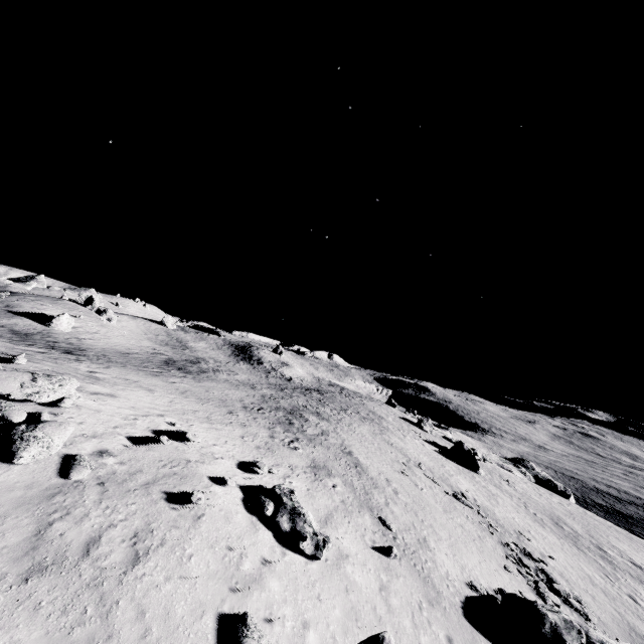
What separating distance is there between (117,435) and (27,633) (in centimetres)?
727

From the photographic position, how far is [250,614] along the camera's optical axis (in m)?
8.07

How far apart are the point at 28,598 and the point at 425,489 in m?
26.9

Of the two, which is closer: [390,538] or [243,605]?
[243,605]

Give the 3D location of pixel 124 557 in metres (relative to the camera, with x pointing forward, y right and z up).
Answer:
(8.09, -4.97, -5.93)

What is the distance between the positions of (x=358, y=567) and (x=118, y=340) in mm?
49239

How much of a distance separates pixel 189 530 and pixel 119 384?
15042 millimetres

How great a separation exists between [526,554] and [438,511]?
331 inches

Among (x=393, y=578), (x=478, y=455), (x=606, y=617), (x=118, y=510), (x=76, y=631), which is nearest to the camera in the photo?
(x=76, y=631)

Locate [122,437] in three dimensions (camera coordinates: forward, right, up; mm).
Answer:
(12781, -7928, -4573)

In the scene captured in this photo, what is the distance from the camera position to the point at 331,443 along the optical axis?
91.0 ft

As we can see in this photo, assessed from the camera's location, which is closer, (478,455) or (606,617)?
(606,617)

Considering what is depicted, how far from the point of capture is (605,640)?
15656 millimetres

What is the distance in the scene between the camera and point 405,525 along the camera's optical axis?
1897 centimetres

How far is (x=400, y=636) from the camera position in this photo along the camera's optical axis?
10938mm

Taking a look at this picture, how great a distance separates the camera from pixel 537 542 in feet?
94.2

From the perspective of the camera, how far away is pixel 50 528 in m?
7.93

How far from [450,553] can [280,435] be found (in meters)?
13.0

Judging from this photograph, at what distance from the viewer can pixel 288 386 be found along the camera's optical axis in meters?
56.7

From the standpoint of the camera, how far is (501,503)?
115 feet

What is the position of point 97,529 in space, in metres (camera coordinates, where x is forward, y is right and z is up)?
(8.42, -5.88, -5.43)

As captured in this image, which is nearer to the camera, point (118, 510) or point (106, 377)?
point (118, 510)

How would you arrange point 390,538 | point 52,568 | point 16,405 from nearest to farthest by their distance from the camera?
1. point 52,568
2. point 16,405
3. point 390,538
